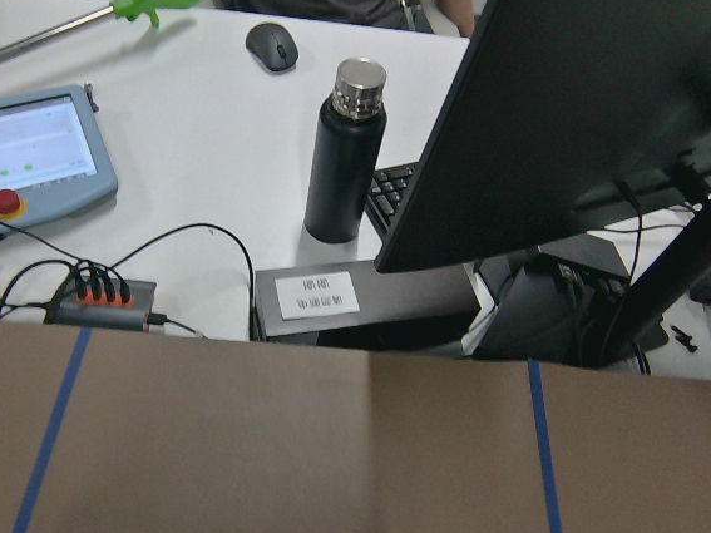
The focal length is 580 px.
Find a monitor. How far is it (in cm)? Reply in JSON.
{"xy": [573, 127], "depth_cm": 41.2}
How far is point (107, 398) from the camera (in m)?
0.473
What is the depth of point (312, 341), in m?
0.583
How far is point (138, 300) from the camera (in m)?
0.615
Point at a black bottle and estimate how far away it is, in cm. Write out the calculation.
Location: (352, 118)
Edge pixels: (315, 146), (376, 155)
Size in the image = √((376 − 315)² + (155 − 146)²) = 62 px
Real size ≈ 6.4 cm
Depth = focal length × real size ÷ size in the image = 580 × 6.4 ÷ 62 = 59.9 cm
